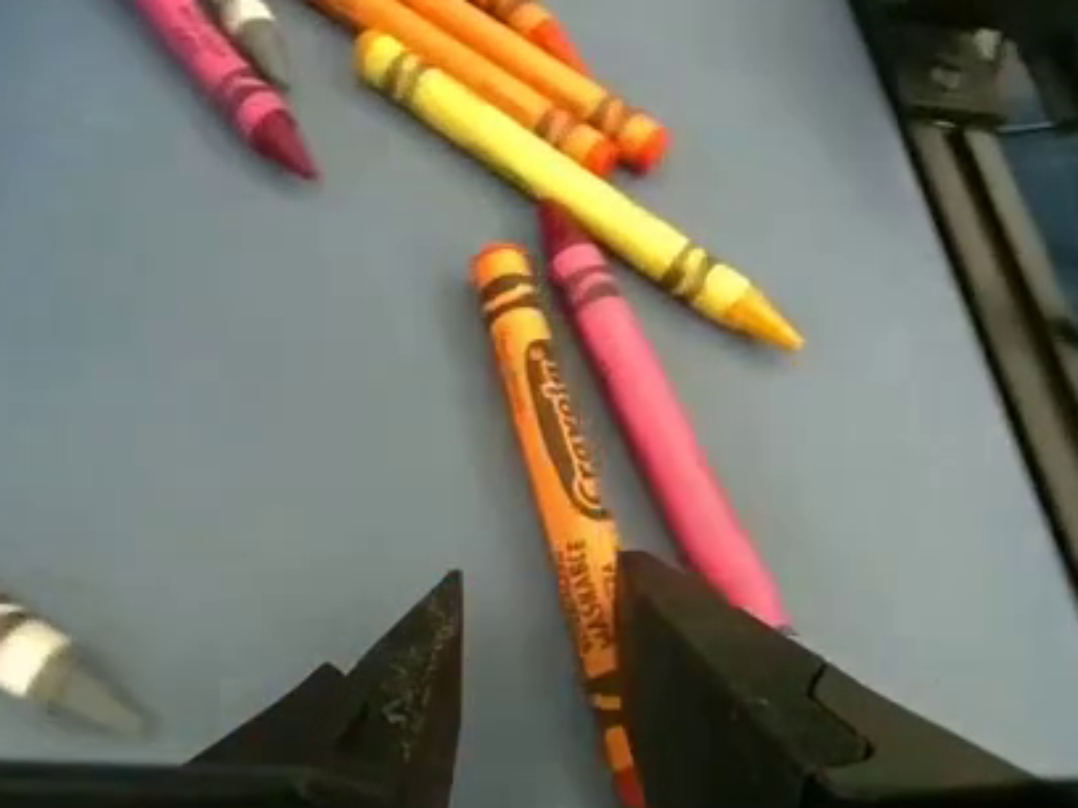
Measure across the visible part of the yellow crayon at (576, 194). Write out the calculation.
True size ≈ 9.2 cm
Edge pixels: (357, 45), (799, 346)
Size in pixels = √((799 - 357)² + (346 - 45)²) = 535 px
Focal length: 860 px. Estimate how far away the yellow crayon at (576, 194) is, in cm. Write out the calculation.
Distance = focal length × true size / size in pixels = 860 × 9.2 / 535 = 14.8 cm
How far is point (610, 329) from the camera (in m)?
0.130
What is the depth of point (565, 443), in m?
0.119
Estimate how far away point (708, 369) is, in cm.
14.0
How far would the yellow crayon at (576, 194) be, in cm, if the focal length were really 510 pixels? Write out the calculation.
Distance = focal length × true size / size in pixels = 510 × 9.2 / 535 = 8.8 cm
